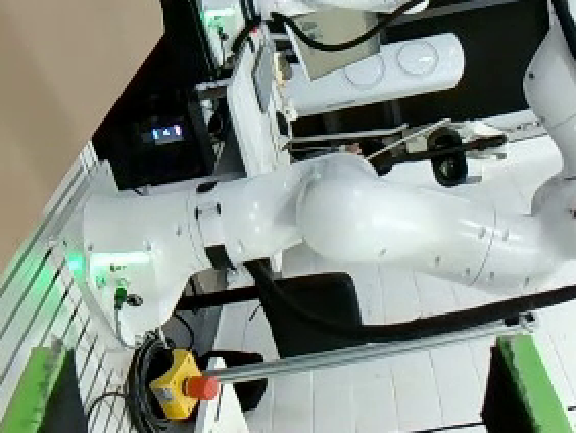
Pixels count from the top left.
Let me check the distance from the point at <468, 60> to the point at <54, 64>. I need it in feet.
15.5 feet.

Please tell me the depth of the point at <233, 217> as seen from the camera. I need it in feet.
3.0 feet.

Is it the point at <54, 64> or the point at <446, 301> that's farther from the camera?
The point at <446, 301>.

Which sits closer to the camera, the point at <342, 415> or the point at <193, 39>, in this frame?
The point at <193, 39>.

What is the direct line distance between the point at <193, 39> and the point at <233, 217>, in feet?
3.4 feet.

The point at <342, 415> is how far from the point at <9, 29>, in feet?
10.0 feet.

Which is farther out, the point at <9, 29> or the point at <468, 60>?
The point at <468, 60>.

